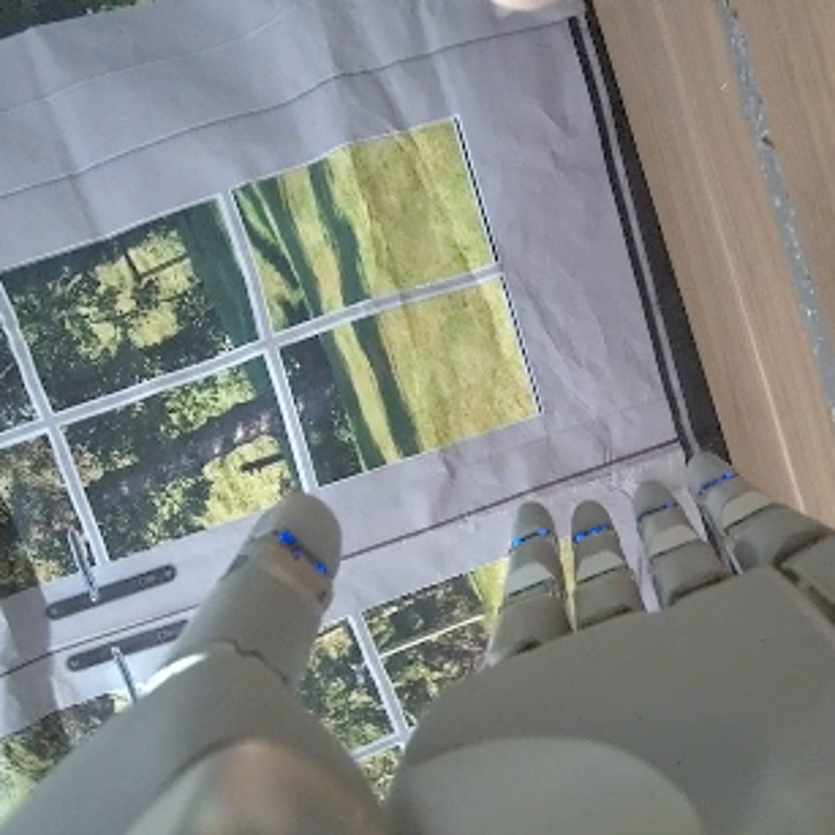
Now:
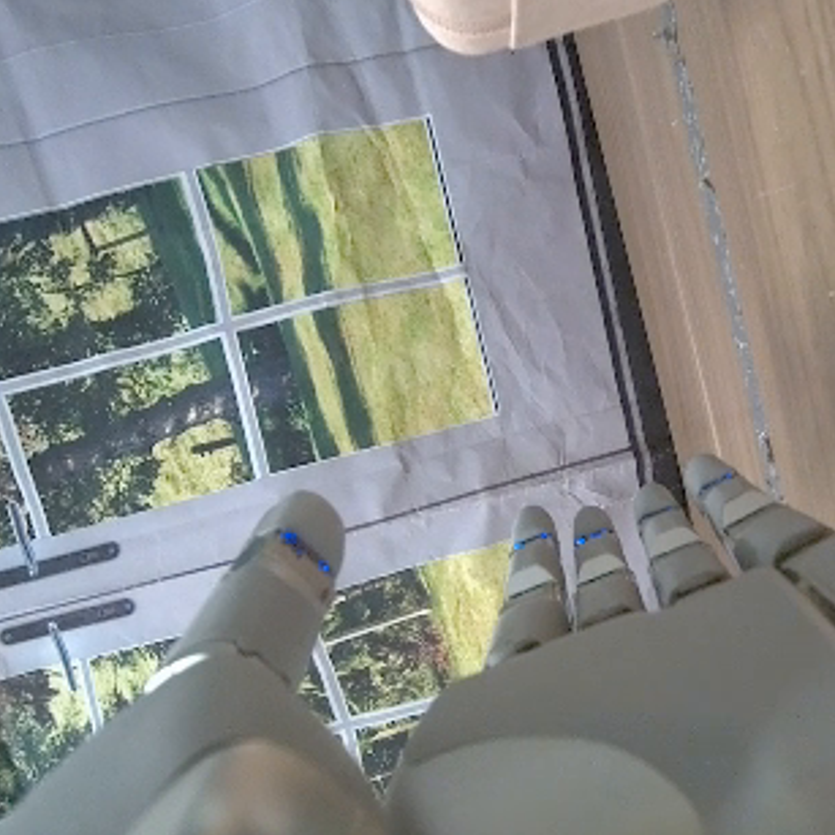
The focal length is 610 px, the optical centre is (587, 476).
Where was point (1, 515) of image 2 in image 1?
[62, 544]
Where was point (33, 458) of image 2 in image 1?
[90, 486]
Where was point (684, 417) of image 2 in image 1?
[736, 401]
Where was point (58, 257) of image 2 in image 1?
[104, 286]
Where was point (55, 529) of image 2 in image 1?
[114, 554]
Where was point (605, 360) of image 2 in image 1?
[647, 350]
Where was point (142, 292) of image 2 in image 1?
[186, 315]
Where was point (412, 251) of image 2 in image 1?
[447, 254]
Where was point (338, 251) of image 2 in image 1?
[374, 260]
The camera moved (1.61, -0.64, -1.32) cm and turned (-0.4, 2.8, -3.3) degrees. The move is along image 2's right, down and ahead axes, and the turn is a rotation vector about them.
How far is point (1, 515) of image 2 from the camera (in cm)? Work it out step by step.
Match in image 1: (62, 544)
Lens distortion: small
Without the rotation = (62, 544) rotated by (0.4, -2.8, 3.3) degrees = (5, 510)
Parallax in y = 510 - 515 = -5 px, too small to triangulate
Depth ≈ 50.8 cm
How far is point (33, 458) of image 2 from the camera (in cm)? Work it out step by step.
Match in image 1: (90, 486)
Lens distortion: small
Without the rotation = (90, 486) rotated by (0.4, -2.8, 3.3) degrees = (39, 451)
Parallax in y = 451 - 458 = -7 px, too small to triangulate
Depth ≈ 50.4 cm
